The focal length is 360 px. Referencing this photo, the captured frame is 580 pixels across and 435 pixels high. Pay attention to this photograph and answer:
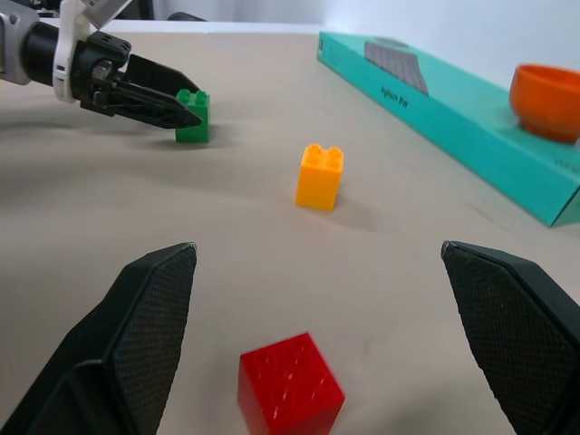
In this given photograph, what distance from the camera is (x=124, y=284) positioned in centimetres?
7.0

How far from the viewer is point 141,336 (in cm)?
6.5

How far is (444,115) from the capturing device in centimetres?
38.6

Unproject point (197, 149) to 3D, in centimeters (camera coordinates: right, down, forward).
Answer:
(-7.9, -5.9, 31.7)

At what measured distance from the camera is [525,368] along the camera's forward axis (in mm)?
67

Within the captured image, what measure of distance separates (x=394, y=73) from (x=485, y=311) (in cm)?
42.9

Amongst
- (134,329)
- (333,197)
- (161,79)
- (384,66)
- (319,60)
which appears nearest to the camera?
(134,329)

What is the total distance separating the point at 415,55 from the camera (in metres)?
0.553

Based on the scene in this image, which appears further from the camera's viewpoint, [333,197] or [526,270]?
[333,197]

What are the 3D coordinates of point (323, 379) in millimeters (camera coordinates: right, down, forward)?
(14, 61, 133)

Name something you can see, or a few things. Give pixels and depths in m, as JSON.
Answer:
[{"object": "red cube", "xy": [290, 395], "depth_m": 0.127}]

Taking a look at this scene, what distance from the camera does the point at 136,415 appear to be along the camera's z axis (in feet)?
0.204

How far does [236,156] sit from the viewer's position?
12.52 inches

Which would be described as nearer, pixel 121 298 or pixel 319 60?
pixel 121 298

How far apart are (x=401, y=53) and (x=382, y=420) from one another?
53.7 centimetres

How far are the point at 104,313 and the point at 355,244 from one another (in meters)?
0.200

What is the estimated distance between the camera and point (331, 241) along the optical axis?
0.804ft

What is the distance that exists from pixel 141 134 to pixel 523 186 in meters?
0.348
